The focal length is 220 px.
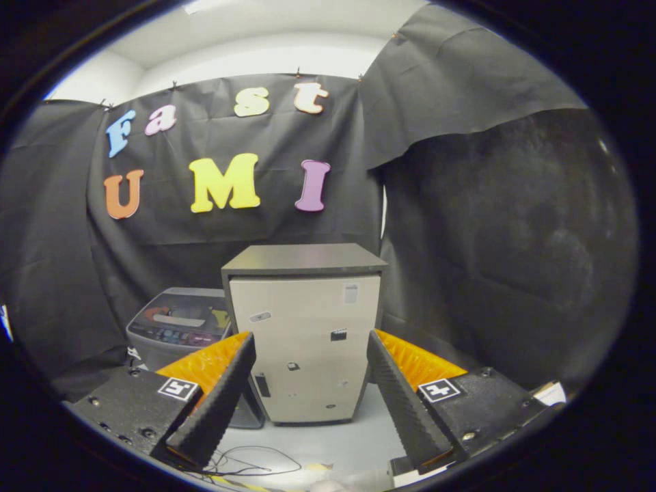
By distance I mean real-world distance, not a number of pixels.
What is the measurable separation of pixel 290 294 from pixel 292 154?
0.857m

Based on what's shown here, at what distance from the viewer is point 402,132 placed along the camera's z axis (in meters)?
0.706

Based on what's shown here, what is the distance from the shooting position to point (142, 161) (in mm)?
793

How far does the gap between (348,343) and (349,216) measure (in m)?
0.746

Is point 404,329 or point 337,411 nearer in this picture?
point 337,411

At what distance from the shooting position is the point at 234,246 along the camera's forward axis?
1.045 metres

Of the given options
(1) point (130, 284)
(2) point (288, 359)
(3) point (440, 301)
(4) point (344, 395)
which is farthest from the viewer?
(1) point (130, 284)

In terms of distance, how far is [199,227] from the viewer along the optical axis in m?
0.978

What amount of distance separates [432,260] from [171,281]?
4.270 ft

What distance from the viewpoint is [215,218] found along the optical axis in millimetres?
991

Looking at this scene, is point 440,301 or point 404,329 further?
point 404,329

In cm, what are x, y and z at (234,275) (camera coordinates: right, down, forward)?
(-21.2, 7.6, 46.7)

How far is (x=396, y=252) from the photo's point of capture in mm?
1044

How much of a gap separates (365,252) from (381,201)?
21.30 inches

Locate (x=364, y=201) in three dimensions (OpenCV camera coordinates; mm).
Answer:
(187, -256, 1089)

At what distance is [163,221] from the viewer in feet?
2.996

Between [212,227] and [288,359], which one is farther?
[212,227]

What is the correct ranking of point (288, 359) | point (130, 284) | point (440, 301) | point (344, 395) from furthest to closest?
1. point (130, 284)
2. point (440, 301)
3. point (344, 395)
4. point (288, 359)

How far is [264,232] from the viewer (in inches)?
42.25

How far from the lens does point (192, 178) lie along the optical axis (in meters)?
0.913

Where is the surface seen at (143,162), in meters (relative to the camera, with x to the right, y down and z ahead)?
(-1.014, -0.543, 0.796)

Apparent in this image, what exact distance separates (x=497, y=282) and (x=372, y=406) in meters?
0.814

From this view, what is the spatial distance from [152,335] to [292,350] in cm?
44.2
